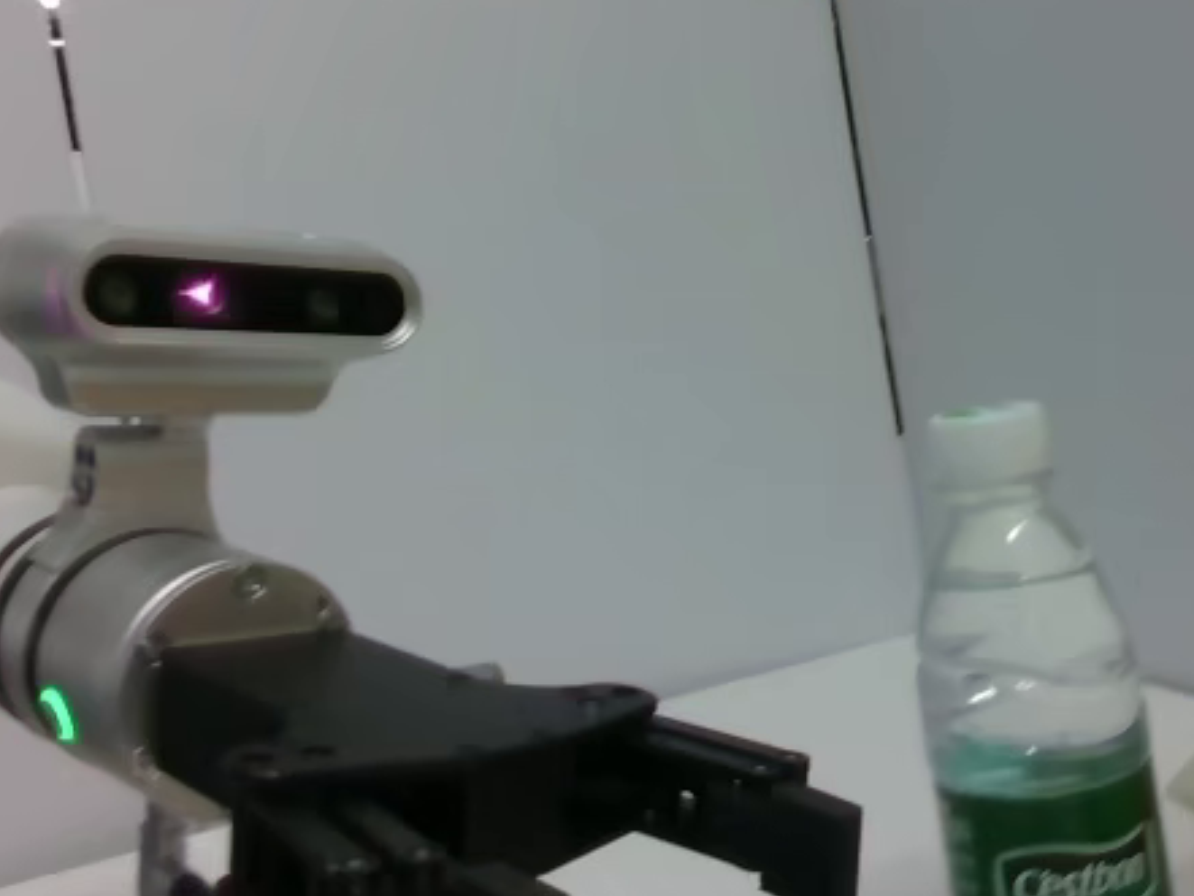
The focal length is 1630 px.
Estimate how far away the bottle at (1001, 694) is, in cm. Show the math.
Real size ~ 5.7 cm
Edge pixels: (920, 707), (1137, 674)
Apparent size = sqrt((1137 - 920)**2 + (707 - 674)**2) = 219 px
Depth = focal length * real size / apparent size = 1630 * 5.7 / 219 = 42.4 cm
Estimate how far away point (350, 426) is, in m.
0.81
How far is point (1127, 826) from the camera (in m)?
0.42
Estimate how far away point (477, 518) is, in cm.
83.6
